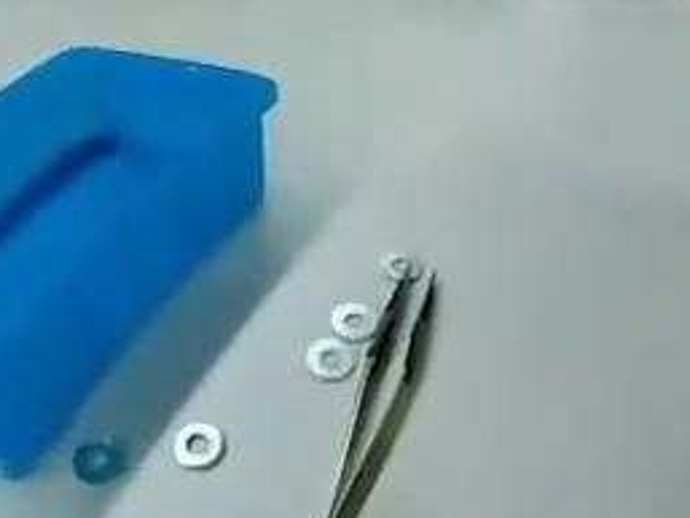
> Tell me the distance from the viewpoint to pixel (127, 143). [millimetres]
Roughly 264mm.
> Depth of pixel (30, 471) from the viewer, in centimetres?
Its depth is about 14.7cm.
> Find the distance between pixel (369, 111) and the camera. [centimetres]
The camera is 29.4cm from pixel (369, 111).
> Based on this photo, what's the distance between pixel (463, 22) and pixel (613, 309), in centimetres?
Around 27.8cm, point to point.
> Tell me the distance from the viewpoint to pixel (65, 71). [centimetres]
That's 23.6cm.
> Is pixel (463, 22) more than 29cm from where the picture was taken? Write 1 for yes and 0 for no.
1
